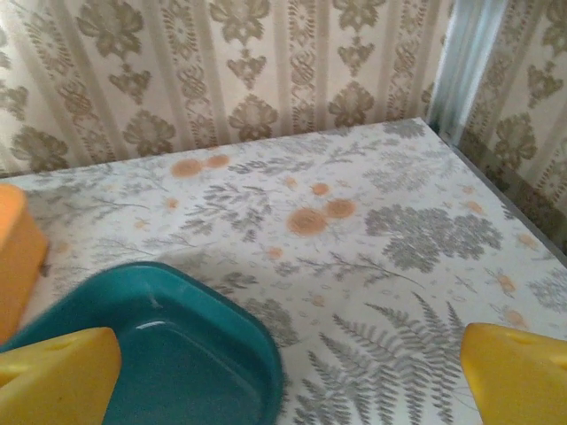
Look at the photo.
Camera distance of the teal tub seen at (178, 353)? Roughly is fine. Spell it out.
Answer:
Twenty-six centimetres.
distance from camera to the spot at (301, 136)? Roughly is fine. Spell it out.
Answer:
Forty-eight centimetres.
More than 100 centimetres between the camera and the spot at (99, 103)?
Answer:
No.
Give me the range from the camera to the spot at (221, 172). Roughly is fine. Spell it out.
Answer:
Forty-three centimetres.
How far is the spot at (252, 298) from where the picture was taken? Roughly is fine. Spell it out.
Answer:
Thirty centimetres.
